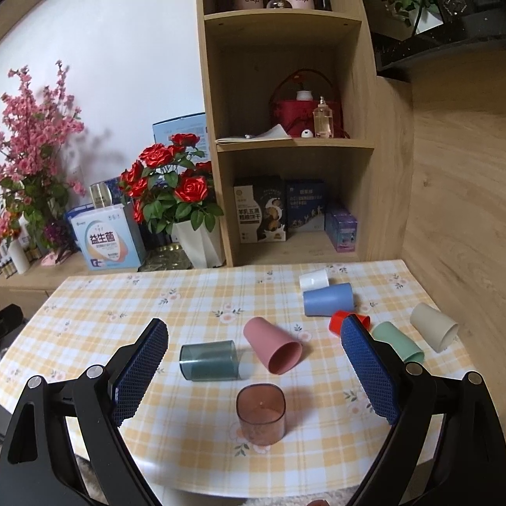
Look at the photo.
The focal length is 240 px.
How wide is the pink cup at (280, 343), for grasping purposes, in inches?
2.5
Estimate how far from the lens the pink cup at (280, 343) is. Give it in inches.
14.5
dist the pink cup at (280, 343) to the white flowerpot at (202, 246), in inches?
16.7
